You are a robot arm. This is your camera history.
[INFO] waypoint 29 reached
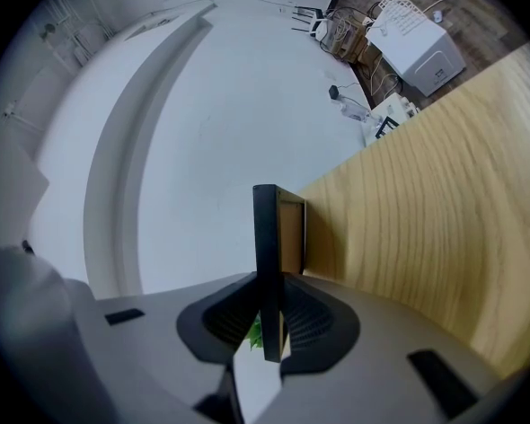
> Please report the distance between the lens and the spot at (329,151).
55.2 centimeters
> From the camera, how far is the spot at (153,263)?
44.3 centimeters
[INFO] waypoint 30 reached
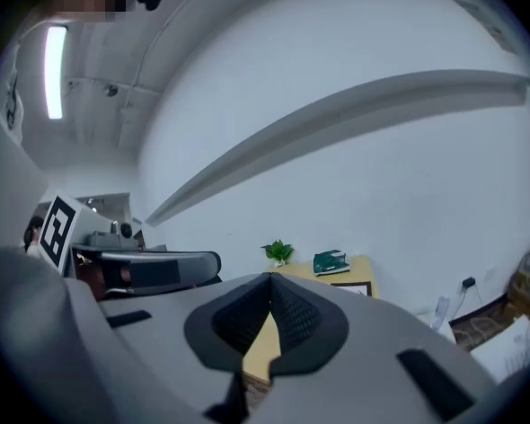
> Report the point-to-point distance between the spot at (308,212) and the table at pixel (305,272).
31.9 centimeters
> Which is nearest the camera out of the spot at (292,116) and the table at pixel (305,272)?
the spot at (292,116)
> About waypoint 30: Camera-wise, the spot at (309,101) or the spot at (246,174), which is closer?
the spot at (309,101)
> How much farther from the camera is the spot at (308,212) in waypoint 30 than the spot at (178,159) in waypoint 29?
23.1 centimeters
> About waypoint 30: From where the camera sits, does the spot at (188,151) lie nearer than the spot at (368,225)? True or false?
false
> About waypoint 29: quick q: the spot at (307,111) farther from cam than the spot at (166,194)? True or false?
true
